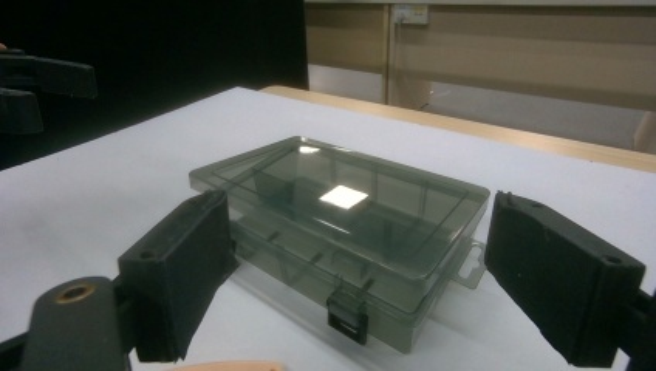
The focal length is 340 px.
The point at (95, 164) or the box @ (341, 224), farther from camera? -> In terms of distance to the camera, between the point at (95, 164) and the box @ (341, 224) the larger belongs to the point at (95, 164).
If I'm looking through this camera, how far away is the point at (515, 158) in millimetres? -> The point at (515, 158) appears at a camera distance of 383 millimetres.
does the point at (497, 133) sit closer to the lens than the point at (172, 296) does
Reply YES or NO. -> NO
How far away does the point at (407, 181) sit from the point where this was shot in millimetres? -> From where the picture was taken, the point at (407, 181) is about 294 millimetres away.
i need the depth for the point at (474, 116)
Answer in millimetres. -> Along the camera's viewing axis, the point at (474, 116) is 2197 millimetres out.
